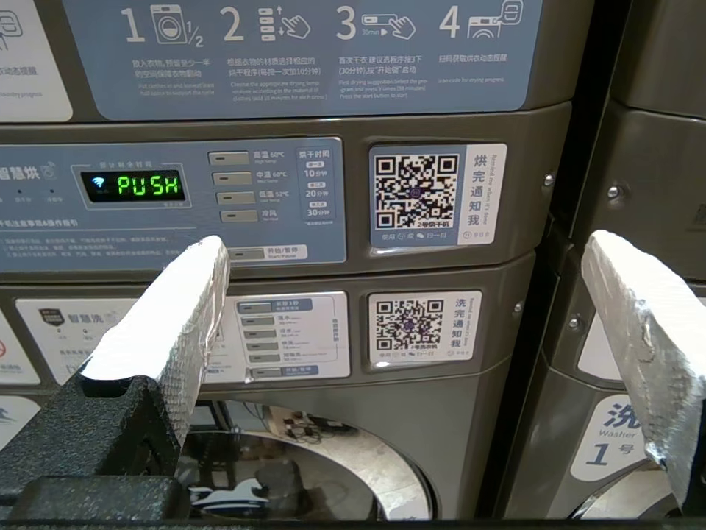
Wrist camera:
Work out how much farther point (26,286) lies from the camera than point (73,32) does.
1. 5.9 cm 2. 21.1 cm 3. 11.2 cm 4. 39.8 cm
3
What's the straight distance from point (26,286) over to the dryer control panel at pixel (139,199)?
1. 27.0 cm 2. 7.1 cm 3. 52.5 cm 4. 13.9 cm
4
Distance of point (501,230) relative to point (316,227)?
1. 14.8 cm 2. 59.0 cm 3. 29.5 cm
1
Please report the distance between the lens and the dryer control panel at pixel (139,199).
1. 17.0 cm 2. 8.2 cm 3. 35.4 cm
3
